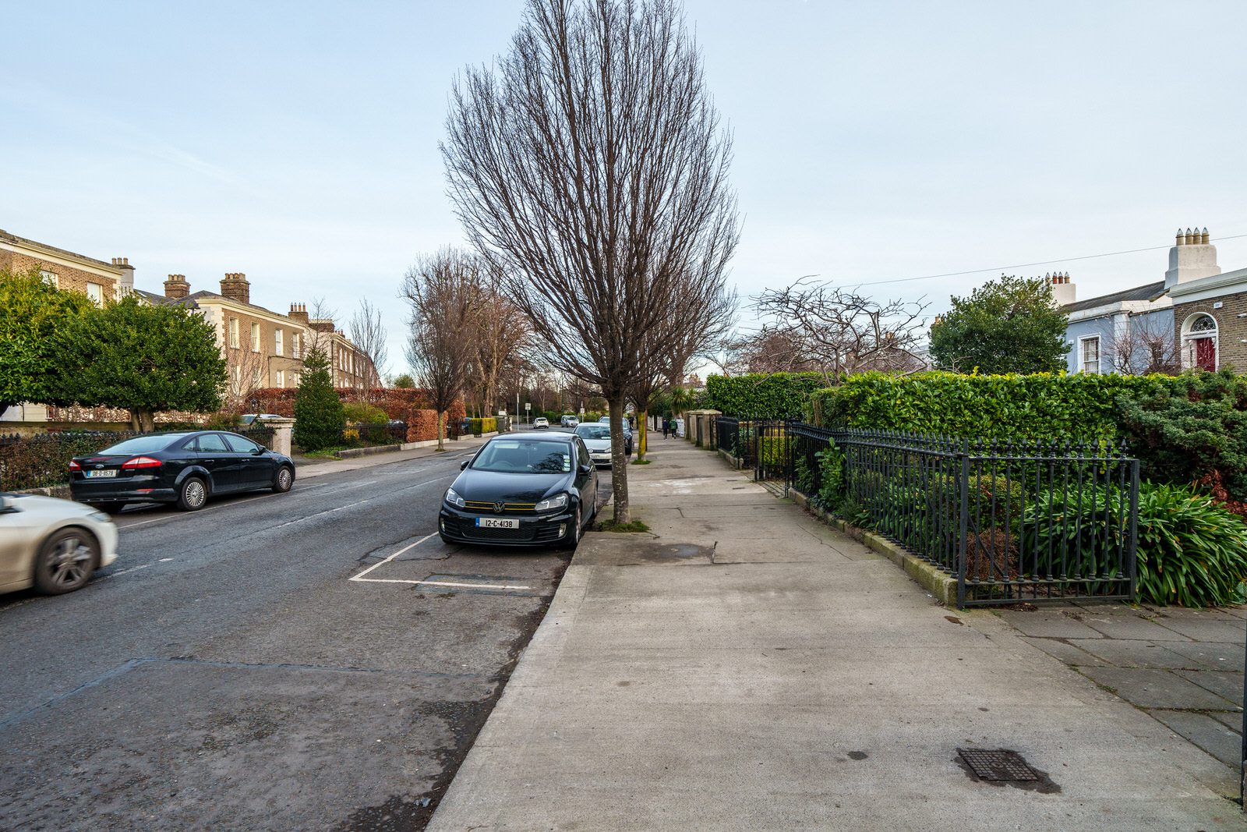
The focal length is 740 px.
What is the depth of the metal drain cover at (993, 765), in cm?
352.1
